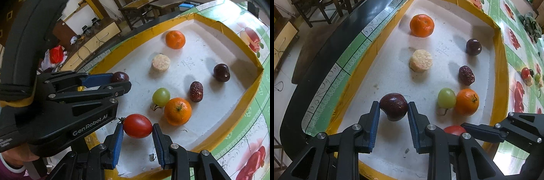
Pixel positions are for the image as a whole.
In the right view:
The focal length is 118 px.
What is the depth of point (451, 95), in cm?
13.1
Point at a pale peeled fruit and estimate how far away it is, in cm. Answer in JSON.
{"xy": [420, 60], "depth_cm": 14.9}
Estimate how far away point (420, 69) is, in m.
0.148
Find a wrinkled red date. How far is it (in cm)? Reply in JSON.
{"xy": [466, 75], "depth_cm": 14.4}
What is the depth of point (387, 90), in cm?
14.9
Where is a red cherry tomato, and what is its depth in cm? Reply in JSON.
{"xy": [455, 129], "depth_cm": 10.4}
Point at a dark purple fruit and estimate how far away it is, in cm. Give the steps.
Position in the image: (393, 109)
Edge pixels: (386, 94), (402, 117)
Span in the image = sqrt((402 - 386)**2 + (117 - 94)**2) = 28 px
Real span ~ 2.9 cm
Distance from the camera = focal length * real span / span in the image = 118 * 2.9 / 28 = 12.2 cm
